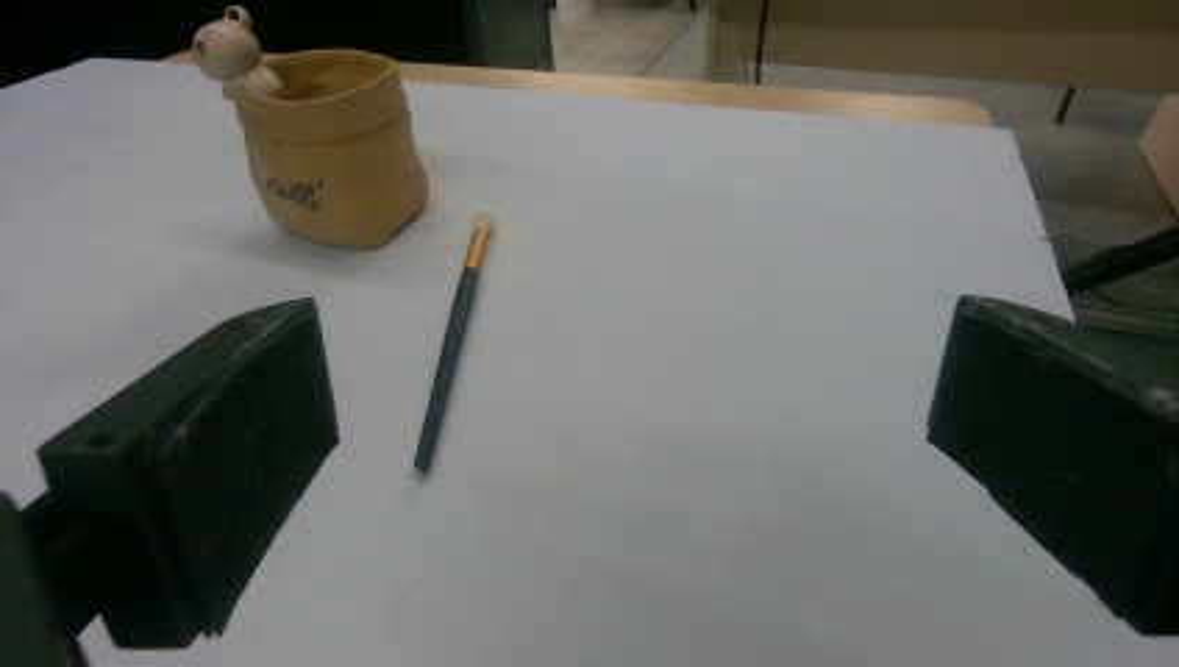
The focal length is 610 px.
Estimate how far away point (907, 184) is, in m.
0.320
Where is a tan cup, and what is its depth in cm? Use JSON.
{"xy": [337, 173], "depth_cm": 27.8}
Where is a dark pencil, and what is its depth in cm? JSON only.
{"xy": [465, 295], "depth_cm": 26.5}
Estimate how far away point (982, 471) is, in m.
0.084
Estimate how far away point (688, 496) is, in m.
0.187
